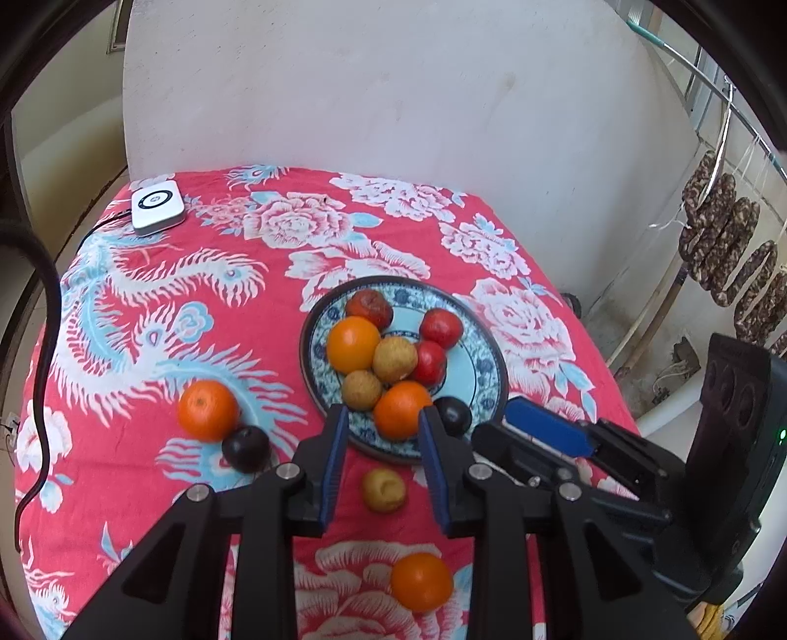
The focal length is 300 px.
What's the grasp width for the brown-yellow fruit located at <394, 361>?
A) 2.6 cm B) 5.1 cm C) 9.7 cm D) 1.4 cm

A)

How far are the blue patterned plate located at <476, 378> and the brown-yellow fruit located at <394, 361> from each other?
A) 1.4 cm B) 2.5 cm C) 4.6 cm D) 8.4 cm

D)

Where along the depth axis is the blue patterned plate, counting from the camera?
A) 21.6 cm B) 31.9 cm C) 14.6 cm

A)

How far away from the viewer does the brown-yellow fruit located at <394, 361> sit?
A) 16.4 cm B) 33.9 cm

A)

